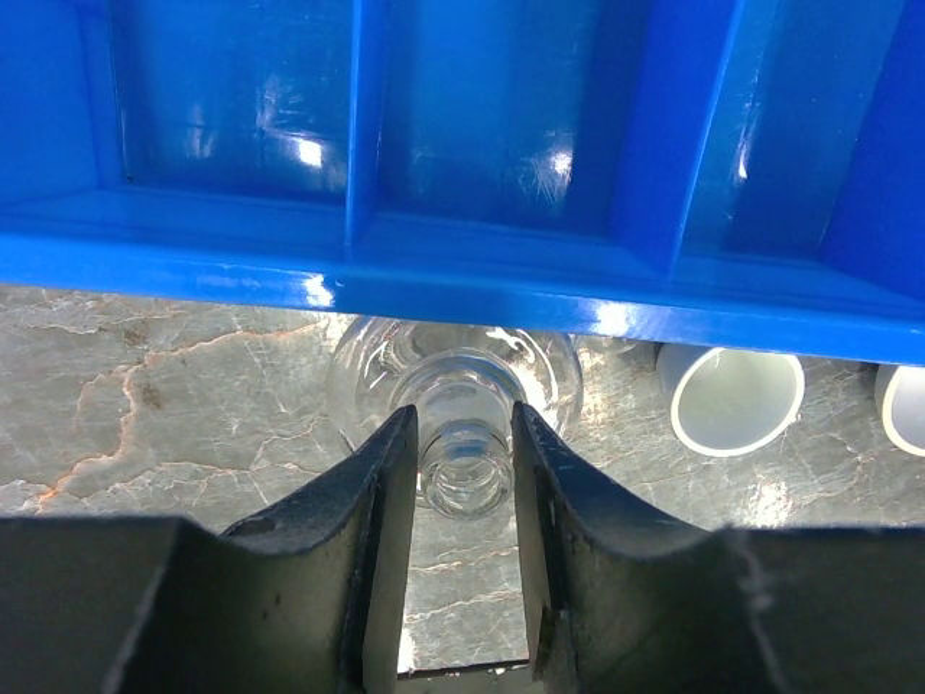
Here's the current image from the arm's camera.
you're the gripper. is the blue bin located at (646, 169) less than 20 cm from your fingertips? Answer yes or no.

yes

